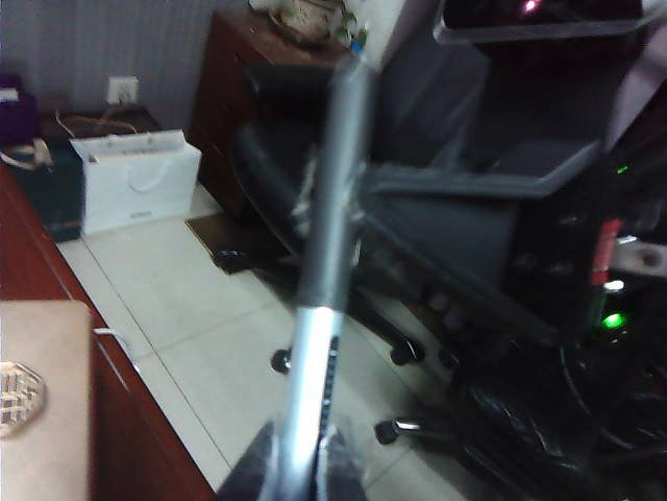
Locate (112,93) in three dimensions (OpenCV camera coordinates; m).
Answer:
(-0.709, -0.487, 1.465)

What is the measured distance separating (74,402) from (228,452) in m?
0.960

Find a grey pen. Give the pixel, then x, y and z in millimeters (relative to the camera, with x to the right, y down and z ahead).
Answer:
[331, 235], at (-2, -3, 96)

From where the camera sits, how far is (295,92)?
1289 mm

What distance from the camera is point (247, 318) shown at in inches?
57.29

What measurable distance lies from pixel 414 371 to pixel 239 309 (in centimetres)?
59.9

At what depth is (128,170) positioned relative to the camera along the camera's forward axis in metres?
1.376

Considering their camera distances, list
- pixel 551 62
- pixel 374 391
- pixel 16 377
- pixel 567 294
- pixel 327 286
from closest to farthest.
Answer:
1. pixel 327 286
2. pixel 567 294
3. pixel 551 62
4. pixel 16 377
5. pixel 374 391

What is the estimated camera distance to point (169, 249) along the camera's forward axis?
1528 millimetres

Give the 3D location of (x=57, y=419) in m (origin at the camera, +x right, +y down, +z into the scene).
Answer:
(-0.166, 0.097, 0.277)

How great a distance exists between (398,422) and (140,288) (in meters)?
0.830

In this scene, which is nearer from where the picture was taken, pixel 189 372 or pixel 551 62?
pixel 551 62

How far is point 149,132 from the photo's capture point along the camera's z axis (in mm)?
1516

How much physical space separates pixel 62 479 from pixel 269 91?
1119mm

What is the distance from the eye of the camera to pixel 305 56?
57.57 inches

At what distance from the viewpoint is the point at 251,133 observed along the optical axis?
125.0cm

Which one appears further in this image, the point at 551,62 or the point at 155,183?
the point at 155,183

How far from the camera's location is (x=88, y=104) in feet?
4.745
